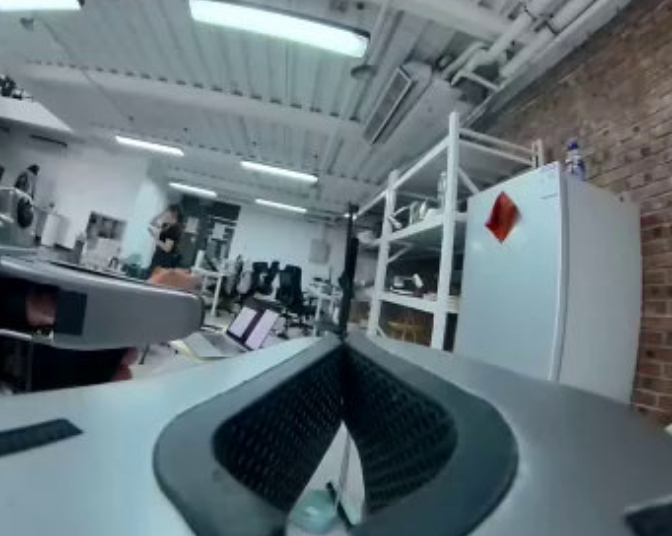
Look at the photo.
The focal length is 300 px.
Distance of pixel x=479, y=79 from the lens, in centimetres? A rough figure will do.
159cm from the camera.

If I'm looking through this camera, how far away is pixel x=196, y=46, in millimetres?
Somewhere near 2103mm.

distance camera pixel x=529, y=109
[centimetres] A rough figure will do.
The camera is 155cm from pixel x=529, y=109.

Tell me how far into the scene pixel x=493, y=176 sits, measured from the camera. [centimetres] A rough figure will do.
About 165cm.

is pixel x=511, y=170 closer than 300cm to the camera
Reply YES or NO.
YES

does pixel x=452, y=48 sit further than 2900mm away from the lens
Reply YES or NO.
NO

